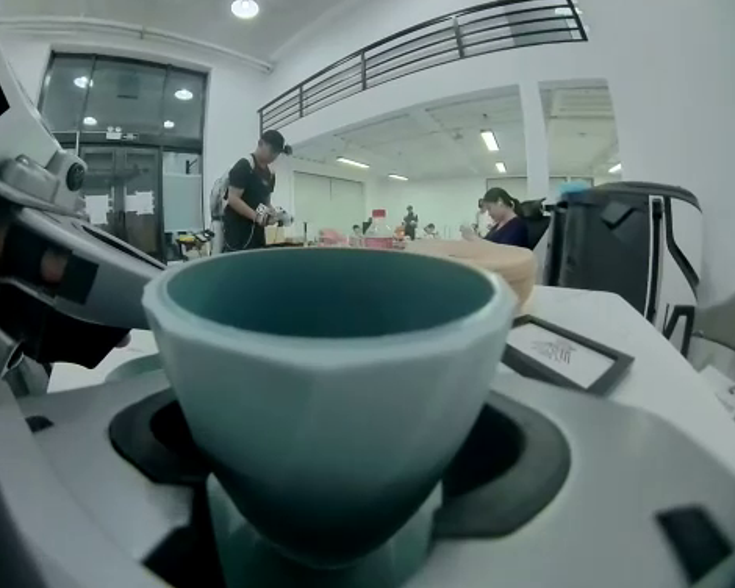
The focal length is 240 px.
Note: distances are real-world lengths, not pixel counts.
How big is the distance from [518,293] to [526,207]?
1.661 meters

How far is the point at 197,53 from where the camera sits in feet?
8.551

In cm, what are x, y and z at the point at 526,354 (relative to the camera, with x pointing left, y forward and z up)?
(-15.9, 22.5, -6.4)

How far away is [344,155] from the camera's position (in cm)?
484.4

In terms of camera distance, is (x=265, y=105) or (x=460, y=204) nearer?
(x=265, y=105)

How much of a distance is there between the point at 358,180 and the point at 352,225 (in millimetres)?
1421

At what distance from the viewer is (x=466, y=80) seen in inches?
79.42

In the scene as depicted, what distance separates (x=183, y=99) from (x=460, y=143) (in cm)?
600.2

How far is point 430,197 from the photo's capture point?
6.263 metres

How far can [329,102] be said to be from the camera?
3251mm

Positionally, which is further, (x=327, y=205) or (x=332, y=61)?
(x=327, y=205)

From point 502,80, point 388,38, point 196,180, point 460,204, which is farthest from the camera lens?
point 460,204

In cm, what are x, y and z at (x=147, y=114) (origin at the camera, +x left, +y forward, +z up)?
(431.9, 258.5, 349.4)

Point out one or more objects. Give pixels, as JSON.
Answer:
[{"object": "cup", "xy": [326, 374]}]

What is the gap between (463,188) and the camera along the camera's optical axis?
226.43 inches

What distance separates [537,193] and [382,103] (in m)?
2.292

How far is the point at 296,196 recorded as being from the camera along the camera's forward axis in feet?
18.563

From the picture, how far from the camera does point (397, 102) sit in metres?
2.552
